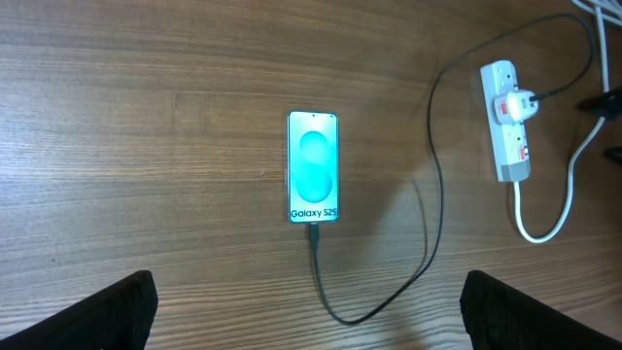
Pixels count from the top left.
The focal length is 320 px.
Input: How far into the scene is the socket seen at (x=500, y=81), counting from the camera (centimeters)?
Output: 52.4 centimeters
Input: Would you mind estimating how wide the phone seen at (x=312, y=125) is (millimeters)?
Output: 69 millimeters
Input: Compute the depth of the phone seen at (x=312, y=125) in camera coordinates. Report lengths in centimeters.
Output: 41.9 centimeters
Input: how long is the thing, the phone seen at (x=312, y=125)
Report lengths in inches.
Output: 5.7 inches
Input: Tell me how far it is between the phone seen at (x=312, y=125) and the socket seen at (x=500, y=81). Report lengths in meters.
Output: 0.345 meters
